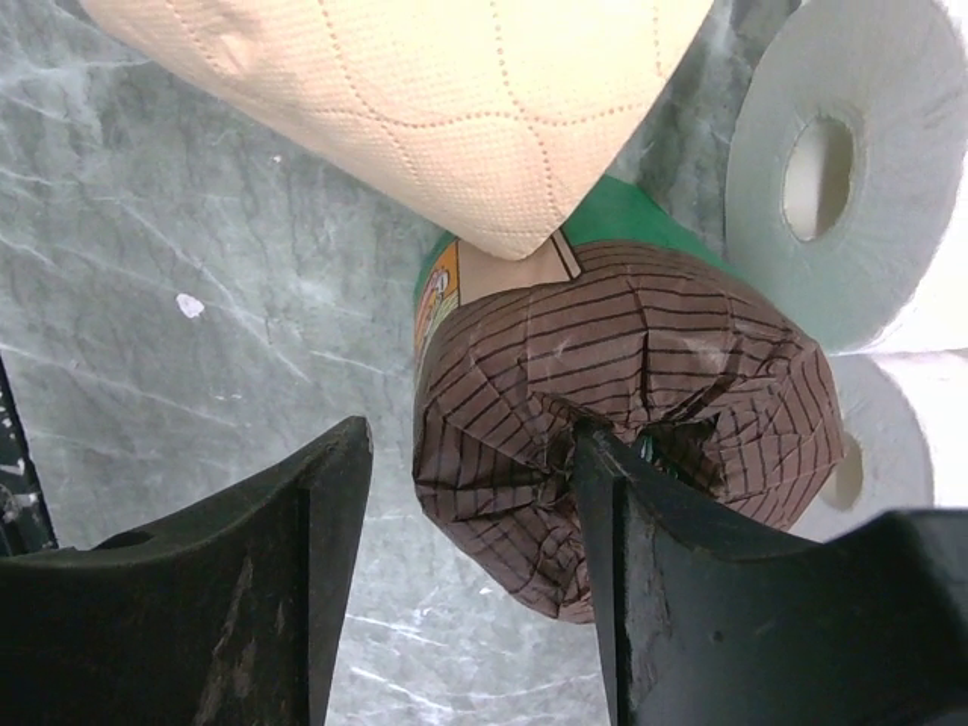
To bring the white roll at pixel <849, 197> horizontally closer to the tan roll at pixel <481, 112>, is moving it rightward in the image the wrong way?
yes
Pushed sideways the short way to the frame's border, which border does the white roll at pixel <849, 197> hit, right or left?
right
